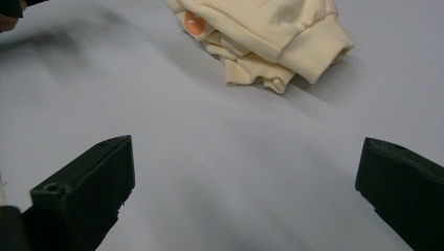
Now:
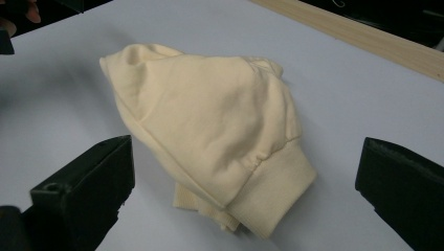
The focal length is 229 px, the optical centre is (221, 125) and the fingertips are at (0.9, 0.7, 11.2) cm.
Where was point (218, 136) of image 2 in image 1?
[270, 1]
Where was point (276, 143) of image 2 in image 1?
[318, 13]
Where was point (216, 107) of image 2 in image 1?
out of view
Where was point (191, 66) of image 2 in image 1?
out of view
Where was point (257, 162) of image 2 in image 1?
[303, 27]
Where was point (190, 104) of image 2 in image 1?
out of view
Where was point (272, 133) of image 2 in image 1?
[315, 4]
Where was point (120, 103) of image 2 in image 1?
out of view
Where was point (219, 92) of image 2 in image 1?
out of view
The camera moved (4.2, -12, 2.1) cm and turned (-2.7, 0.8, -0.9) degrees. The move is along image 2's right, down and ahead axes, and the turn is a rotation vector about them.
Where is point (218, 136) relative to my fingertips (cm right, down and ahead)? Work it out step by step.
Same point in image 1: (270, 1)
Lens distortion: small
Without the rotation = (270, 1) rotated by (2.7, -0.8, 0.9) degrees = (270, -12)
Shift in y = -12 - 136 = -148 px
Pixels from centre = -12 - 125 = -137 px
Depth = (focal length * move down - pixels from centre * move ahead) / shift = (229 * (-12) - (-137) * 2.1) / (-148) = (-2748 - (-287.7)) / (-148) = -2460.3 / (-148) = 16.6 cm
Right of the camera = (x - centre x) * depth / focal length = (218 - 221) * 16.6 / 229 = -0.2 cm
Down from the camera = (y - centre y) * depth / focal length = (136 - 125) * 16.6 / 229 = 0.8 cm
Offset = (right, down, depth) - fingertips = (-0.2, 0.8, 16.6) - (0.9, 0.7, 11.2) = (-1.1, 0.1, 5.4) cm
Between the fingers? no
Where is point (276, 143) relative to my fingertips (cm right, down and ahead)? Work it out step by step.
Same point in image 1: (318, 13)
Lens distortion: small
Without the rotation = (318, 13) rotated by (2.7, -0.8, 0.9) degrees = (318, 2)
Shift in y = 2 - 143 = -141 px
Pixels from centre = 2 - 125 = -123 px
Depth = (focal length * move down - pixels from centre * move ahead) / shift = (229 * (-12) - (-123) * 2.1) / (-141) = (-2748 - (-258.3)) / (-141) = -2489.7 / (-141) = 17.7 cm
Right of the camera = (x - centre x) * depth / focal length = (276 - 221) * 17.7 / 229 = 4.3 cm
Down from the camera = (y - centre y) * depth / focal length = (143 - 125) * 17.7 / 229 = 1.4 cm
Offset = (right, down, depth) - fingertips = (4.3, 1.4, 17.7) - (0.9, 0.7, 11.2) = (3.4, 0.7, 6.5) cm
Between the fingers? no
